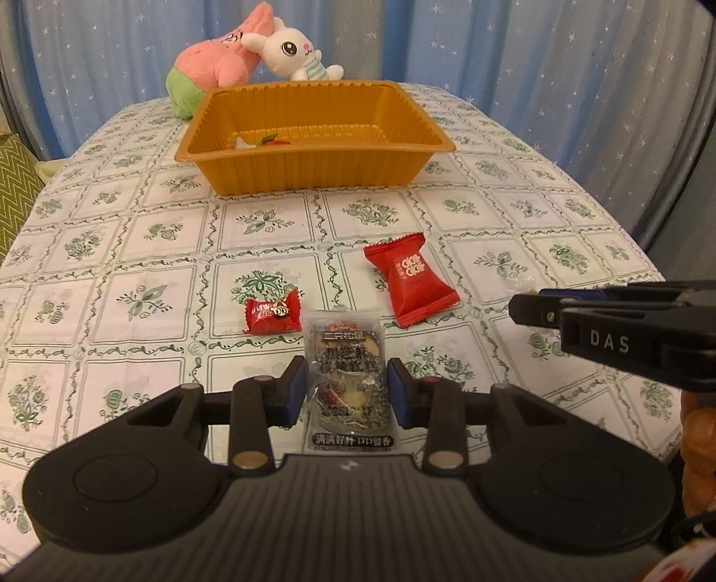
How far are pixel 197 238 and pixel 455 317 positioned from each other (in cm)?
22.5

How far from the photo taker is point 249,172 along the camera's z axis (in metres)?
0.294

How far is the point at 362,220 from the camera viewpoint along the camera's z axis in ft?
0.994

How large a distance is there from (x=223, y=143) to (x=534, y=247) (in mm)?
384

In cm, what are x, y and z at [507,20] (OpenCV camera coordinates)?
(42.0, -69.3, 59.9)

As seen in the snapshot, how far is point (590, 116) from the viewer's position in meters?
0.765

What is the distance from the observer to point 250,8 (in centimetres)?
59.2

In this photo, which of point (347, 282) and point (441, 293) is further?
point (347, 282)

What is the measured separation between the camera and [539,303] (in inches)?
6.37

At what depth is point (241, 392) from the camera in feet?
0.293

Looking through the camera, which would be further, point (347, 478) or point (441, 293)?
point (441, 293)

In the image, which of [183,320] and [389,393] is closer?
[389,393]

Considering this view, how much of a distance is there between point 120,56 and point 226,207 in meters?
0.873

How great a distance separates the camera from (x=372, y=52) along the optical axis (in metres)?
0.640

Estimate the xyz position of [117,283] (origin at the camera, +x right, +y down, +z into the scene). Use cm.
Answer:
(-19.2, 0.0, 23.0)

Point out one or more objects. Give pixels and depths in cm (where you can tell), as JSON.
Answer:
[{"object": "orange tray", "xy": [313, 134], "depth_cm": 41.8}, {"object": "clear nut pack", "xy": [347, 358]}, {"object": "worktop", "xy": [492, 215], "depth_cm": 32.8}]

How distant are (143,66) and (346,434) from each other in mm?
1050

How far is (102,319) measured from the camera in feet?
0.676
